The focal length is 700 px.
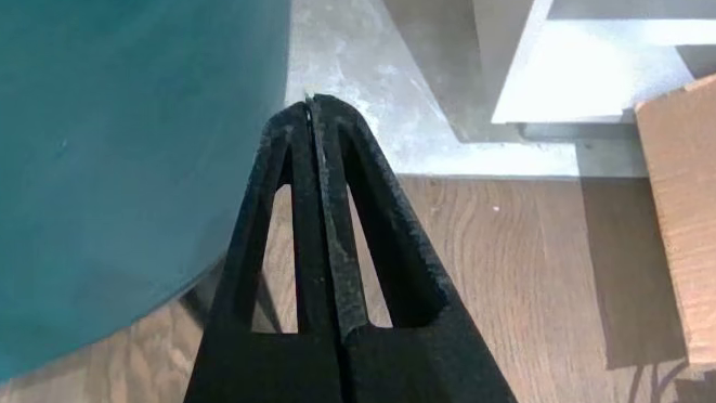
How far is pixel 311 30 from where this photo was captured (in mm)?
1023

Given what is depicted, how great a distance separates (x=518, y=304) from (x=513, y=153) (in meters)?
0.205

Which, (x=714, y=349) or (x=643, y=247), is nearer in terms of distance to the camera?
(x=714, y=349)

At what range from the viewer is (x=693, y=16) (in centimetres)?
91.3

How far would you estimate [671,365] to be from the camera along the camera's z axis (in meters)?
0.820

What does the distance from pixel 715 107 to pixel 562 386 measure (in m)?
0.331

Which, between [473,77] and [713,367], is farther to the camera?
[473,77]

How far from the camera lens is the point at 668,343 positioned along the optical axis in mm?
830

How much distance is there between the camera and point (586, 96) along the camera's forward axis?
83.8 cm

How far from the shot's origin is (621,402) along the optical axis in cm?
79.9

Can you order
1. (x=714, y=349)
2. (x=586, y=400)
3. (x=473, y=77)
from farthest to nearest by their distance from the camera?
(x=473, y=77) > (x=586, y=400) > (x=714, y=349)

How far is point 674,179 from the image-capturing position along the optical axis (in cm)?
74.7

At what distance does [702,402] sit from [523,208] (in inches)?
10.81

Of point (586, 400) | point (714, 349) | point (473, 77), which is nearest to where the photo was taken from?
point (714, 349)

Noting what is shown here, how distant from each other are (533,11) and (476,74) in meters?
0.327

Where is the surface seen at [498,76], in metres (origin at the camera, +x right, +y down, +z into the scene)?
(0.153, -0.141, 0.794)

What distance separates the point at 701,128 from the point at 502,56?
209mm

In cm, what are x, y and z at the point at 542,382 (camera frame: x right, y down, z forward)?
(19.4, 19.5, 80.2)

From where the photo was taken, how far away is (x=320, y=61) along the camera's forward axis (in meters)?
0.997

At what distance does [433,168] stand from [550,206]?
14.9 cm

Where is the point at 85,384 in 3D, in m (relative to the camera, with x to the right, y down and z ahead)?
(-0.311, 0.208, 0.763)

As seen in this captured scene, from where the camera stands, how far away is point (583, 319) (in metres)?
0.838
